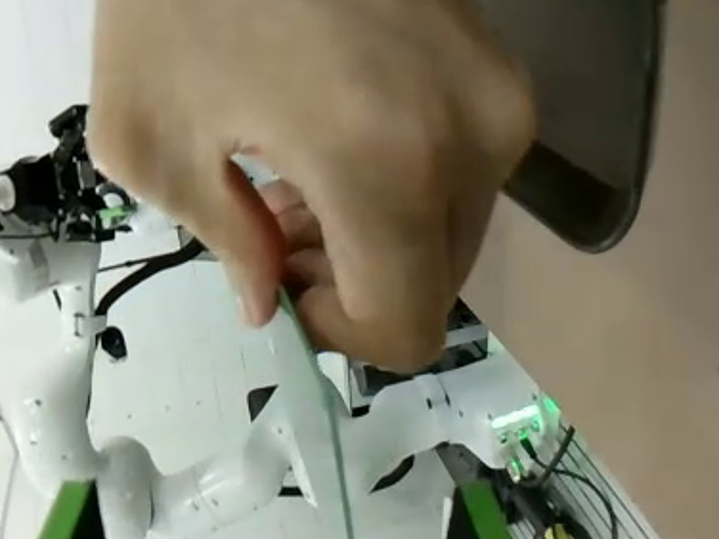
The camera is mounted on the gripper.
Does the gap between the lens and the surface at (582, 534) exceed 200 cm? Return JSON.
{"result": false}
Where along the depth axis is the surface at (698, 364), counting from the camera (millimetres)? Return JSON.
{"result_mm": 476}
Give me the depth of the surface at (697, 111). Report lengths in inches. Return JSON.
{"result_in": 16.9}
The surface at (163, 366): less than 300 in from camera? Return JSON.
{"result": true}
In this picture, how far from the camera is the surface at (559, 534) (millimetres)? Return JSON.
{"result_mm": 947}
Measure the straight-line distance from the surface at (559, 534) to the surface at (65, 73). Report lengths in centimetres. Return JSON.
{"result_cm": 264.5}
